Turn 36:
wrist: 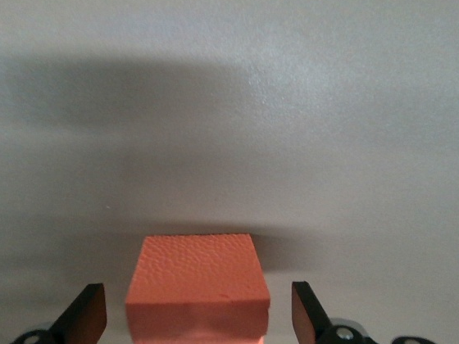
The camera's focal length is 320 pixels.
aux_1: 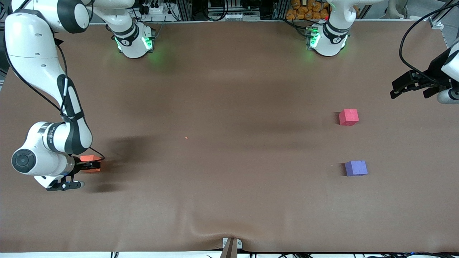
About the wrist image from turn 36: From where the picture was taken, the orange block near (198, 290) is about 13.4 cm away.
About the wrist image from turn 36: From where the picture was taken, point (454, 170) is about 18.7 cm away.
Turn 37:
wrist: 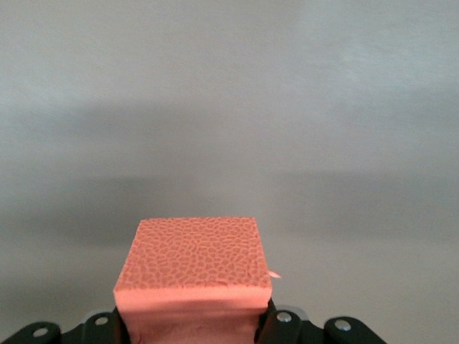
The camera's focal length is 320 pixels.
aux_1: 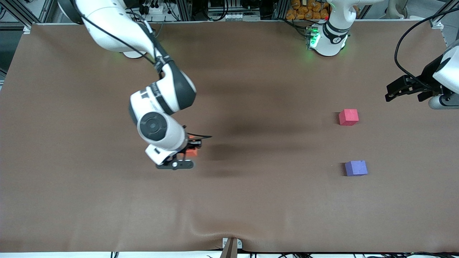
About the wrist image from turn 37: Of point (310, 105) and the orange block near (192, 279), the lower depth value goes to the orange block near (192, 279).
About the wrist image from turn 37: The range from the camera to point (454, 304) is 35.2 cm.
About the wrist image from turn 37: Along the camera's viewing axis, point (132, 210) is 33.5 cm out.
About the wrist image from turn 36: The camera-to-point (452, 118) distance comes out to 17.9 cm.
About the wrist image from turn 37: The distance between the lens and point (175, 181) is 32.8 cm.
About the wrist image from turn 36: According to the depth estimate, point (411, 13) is 16.2 cm from the camera.
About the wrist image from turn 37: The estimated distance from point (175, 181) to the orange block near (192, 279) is 21.1 cm.
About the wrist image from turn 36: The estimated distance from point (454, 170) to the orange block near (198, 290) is 16.2 cm.
